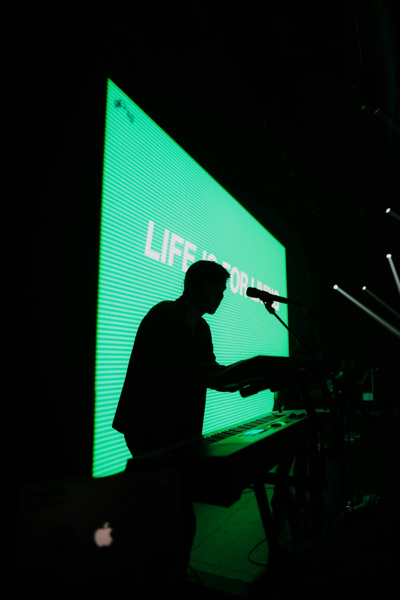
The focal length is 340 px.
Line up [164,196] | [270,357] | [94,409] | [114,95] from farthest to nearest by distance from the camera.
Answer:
[164,196] → [114,95] → [94,409] → [270,357]

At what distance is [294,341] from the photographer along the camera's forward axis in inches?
225

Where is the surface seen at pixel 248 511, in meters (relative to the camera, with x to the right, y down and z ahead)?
(0.38, 1.66, 2.69)

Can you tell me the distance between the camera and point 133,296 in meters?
2.29

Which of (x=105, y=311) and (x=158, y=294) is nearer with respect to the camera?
(x=105, y=311)

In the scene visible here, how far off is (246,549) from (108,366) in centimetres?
138

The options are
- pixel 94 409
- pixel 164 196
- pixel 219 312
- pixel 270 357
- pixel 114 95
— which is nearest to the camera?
pixel 270 357

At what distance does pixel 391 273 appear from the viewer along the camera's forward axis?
10.3 meters

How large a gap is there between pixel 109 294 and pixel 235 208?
2.28 m

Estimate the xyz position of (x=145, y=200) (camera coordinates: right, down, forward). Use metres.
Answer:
(-0.39, -0.71, 2.46)

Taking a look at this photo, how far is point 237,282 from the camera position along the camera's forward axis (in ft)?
11.9

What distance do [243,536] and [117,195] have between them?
2372mm

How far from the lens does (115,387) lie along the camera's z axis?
2100mm

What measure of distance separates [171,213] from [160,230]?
238 mm

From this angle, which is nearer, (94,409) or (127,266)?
(94,409)

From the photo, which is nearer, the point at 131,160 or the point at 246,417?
the point at 131,160

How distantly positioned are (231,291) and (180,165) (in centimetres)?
127

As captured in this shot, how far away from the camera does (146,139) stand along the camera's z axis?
8.32 ft

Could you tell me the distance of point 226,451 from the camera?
883mm

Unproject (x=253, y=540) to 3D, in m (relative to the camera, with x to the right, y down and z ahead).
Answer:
(0.34, 1.53, 2.20)

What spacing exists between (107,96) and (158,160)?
59 cm

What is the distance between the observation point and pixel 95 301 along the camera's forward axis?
1.96 meters

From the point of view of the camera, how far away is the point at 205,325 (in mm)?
1787
